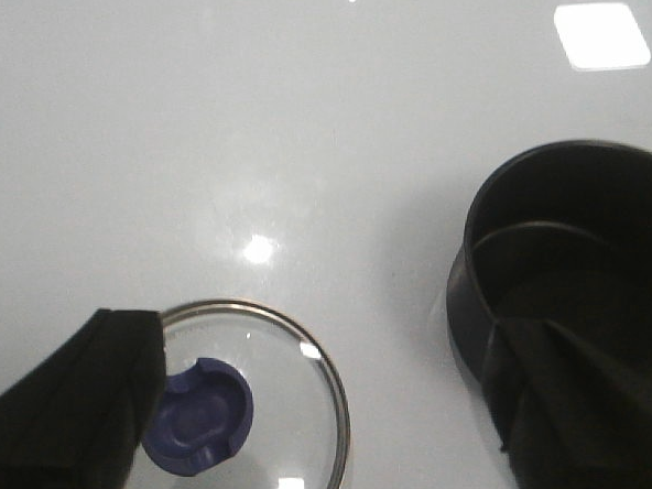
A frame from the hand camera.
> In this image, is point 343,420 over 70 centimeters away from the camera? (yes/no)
no
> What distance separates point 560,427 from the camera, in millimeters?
about 77 millimeters
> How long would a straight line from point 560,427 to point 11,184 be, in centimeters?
about 45.3 centimeters
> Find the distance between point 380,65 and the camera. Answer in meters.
about 0.495 meters
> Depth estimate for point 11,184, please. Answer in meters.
about 0.425 meters
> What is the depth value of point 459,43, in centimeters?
about 51.0 centimeters
